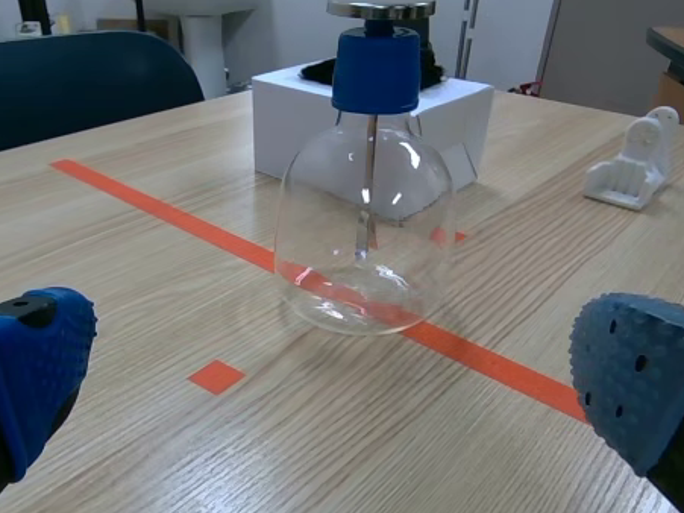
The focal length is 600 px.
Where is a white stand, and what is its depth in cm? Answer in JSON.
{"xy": [625, 182], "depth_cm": 46.3}
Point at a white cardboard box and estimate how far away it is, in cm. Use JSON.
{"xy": [291, 107], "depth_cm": 45.6}
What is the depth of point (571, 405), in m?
0.268
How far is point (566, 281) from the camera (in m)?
0.361
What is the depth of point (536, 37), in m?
2.390
